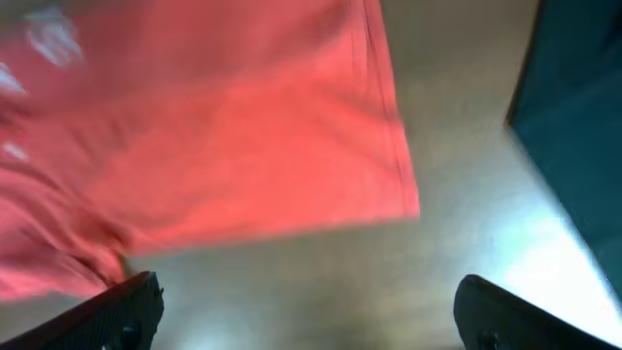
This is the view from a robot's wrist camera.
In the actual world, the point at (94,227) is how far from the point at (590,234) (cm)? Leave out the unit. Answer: 57.7
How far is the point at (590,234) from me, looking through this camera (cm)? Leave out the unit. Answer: 30.7
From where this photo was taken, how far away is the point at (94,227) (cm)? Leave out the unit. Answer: 42.2
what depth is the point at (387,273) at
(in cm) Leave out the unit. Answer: 35.3
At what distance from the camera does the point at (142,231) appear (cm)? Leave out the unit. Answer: 41.1
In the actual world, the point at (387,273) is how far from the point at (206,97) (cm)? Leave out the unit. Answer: 29.2
